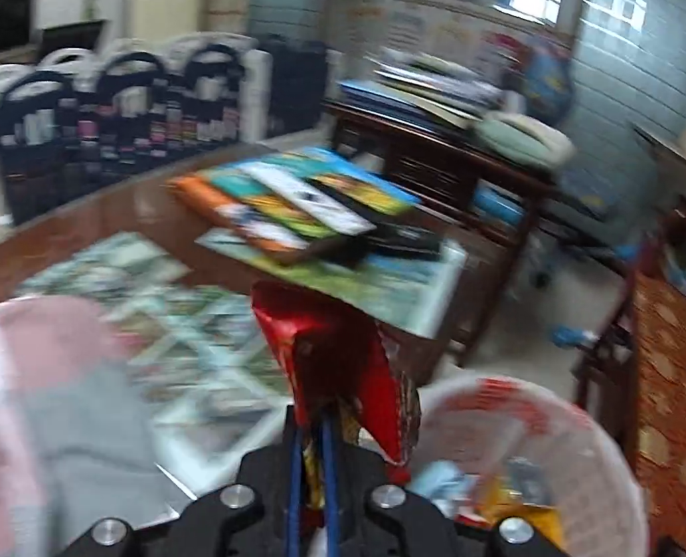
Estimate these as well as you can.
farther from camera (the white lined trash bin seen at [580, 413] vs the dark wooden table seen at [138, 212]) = The dark wooden table.
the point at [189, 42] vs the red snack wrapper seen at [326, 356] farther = The point at [189, 42].
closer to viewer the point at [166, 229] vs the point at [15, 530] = The point at [15, 530].
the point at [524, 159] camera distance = 0.754 m.
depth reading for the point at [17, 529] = 0.175 m.
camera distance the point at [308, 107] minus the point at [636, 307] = 1.378 m.
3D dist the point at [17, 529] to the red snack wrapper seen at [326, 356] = 0.274 m.
